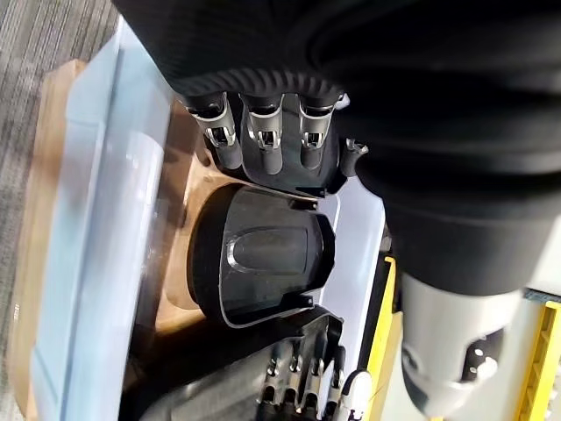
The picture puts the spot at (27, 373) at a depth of 0.418 metres.
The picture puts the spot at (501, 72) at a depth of 0.041 metres.
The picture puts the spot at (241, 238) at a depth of 0.321 metres.
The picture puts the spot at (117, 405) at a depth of 0.164 metres.
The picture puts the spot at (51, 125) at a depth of 0.437 metres.
